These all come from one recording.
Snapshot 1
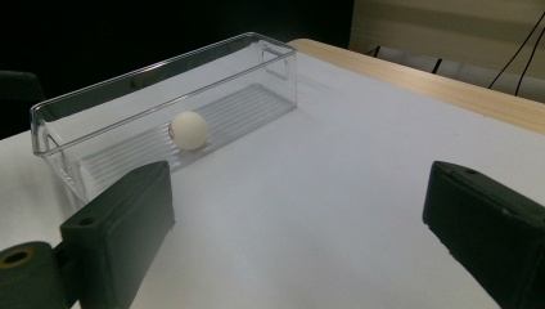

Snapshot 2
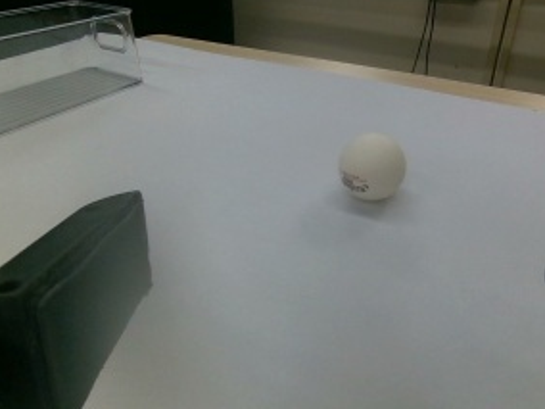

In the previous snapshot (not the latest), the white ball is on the left.
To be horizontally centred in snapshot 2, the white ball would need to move left.
